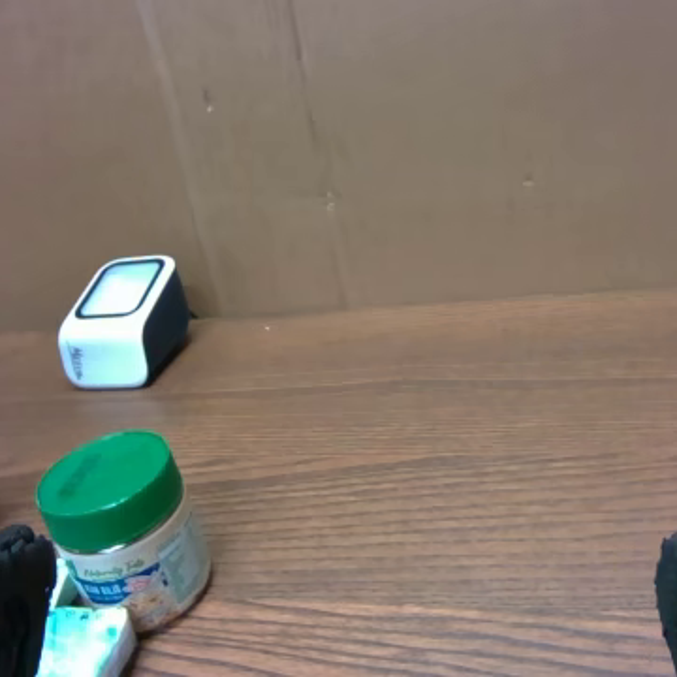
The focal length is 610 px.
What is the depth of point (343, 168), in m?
0.595
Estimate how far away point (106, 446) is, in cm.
32.4
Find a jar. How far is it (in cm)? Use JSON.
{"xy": [115, 506], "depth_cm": 27.9}
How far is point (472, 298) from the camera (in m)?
0.630
